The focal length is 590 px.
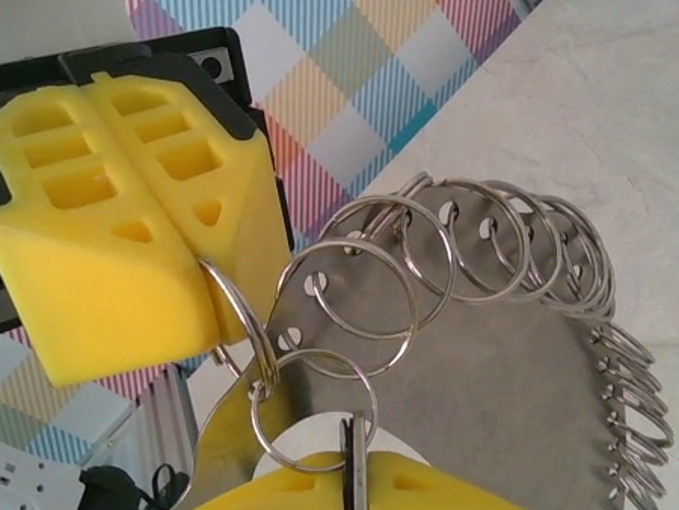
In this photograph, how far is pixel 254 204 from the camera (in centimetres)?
10.3

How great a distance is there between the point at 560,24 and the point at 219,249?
73.6 centimetres

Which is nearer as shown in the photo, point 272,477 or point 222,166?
point 272,477

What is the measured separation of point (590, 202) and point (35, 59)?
0.475m

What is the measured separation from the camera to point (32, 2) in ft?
0.453

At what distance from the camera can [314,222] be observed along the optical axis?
2.782 ft

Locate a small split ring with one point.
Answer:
(260,341)

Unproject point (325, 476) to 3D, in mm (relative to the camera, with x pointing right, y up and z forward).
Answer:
(-2, -31, 82)

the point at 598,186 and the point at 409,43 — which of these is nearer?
the point at 598,186

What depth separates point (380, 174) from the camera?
0.779 metres

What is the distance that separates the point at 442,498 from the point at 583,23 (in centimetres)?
72.9

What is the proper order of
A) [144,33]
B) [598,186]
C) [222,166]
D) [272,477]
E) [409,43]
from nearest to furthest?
[272,477], [222,166], [598,186], [144,33], [409,43]

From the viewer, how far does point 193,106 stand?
0.120m

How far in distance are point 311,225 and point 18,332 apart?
40.6 cm

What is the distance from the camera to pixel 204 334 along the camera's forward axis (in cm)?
8.9

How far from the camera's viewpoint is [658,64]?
1.843ft

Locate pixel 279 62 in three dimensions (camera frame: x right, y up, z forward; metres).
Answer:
(-0.074, 0.240, 0.744)

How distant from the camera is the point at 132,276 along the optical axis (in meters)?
0.087
